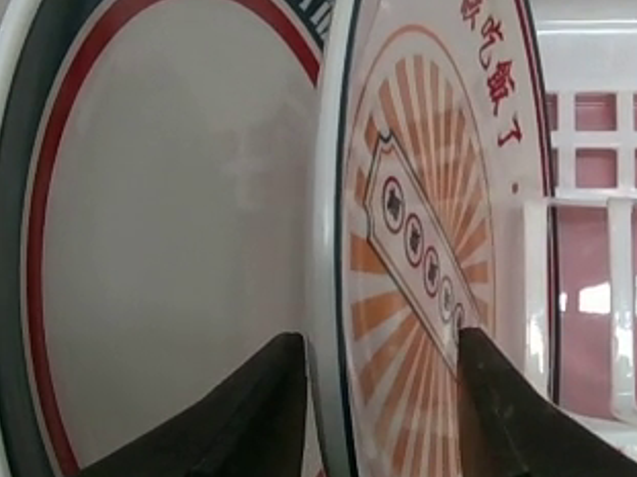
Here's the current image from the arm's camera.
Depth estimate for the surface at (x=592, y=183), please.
10.4in.
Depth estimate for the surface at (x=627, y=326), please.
9.1in.
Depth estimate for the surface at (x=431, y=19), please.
6.3in.
